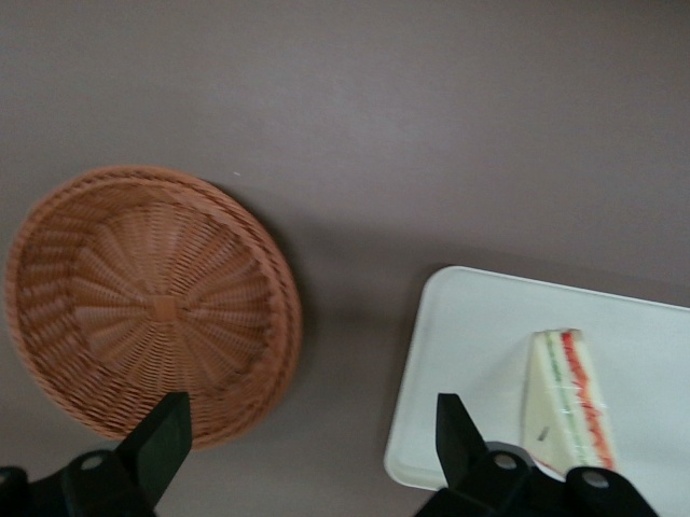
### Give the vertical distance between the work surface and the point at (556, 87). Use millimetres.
The point at (556, 87) is 0 mm above the work surface.

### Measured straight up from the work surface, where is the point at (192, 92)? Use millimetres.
The point at (192, 92) is 0 mm above the work surface.

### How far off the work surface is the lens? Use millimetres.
The lens's height over the work surface is 425 mm.

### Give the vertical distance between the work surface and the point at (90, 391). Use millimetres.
Relative to the work surface, the height of the point at (90, 391) is 36 mm.

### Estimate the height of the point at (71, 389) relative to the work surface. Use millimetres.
The point at (71, 389) is 44 mm above the work surface.

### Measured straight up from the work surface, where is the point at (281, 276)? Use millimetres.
Relative to the work surface, the height of the point at (281, 276) is 58 mm.

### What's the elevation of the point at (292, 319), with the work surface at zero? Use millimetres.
The point at (292, 319) is 54 mm above the work surface.

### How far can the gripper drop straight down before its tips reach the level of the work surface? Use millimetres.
The tool tip's height over the work surface is 278 mm.

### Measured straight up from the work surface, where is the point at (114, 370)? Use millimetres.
The point at (114, 370) is 16 mm above the work surface.

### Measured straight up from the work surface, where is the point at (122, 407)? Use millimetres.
Relative to the work surface, the height of the point at (122, 407) is 34 mm.

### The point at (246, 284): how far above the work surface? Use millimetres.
The point at (246, 284) is 15 mm above the work surface.

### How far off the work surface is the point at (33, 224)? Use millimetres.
The point at (33, 224) is 58 mm above the work surface.

